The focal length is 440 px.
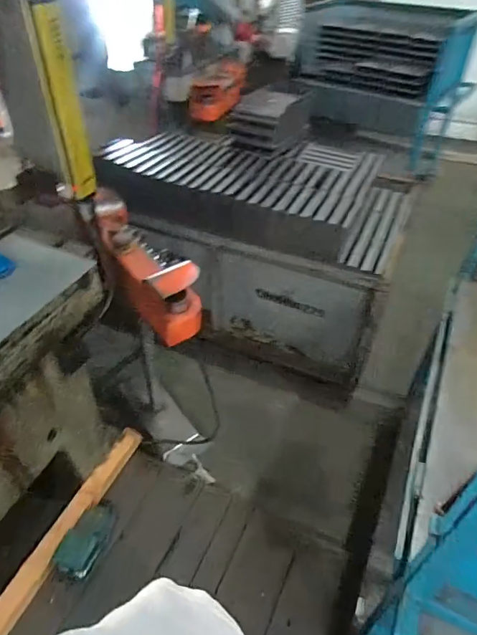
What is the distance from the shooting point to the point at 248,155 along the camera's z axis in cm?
164.5

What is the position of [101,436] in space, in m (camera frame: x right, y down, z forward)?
(-0.428, 0.372, 1.367)

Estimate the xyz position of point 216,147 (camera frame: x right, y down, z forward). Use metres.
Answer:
(-0.086, -0.656, 1.681)

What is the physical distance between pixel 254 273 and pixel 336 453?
29.10 inches

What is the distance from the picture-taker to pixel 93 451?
135.0 cm

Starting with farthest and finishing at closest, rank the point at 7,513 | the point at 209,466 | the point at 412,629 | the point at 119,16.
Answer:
the point at 119,16 > the point at 209,466 > the point at 7,513 > the point at 412,629

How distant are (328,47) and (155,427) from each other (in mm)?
2277

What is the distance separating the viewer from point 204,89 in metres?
2.092

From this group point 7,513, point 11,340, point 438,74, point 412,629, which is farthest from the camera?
point 438,74

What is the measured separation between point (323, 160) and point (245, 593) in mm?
1461

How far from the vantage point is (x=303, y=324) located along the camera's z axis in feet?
5.459

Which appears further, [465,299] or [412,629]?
[465,299]

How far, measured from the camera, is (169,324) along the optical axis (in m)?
1.098

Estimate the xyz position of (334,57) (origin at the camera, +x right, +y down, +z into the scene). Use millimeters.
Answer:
(549, -1490, 2512)

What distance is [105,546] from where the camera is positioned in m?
1.251

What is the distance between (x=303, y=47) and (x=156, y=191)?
1.640 meters

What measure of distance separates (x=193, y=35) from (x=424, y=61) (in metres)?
1.254

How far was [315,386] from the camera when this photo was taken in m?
1.738

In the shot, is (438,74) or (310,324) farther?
(438,74)

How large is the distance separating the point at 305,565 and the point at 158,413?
0.697 m

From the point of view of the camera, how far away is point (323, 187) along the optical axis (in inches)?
59.89

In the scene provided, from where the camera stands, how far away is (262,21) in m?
2.141

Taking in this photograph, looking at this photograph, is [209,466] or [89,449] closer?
[89,449]
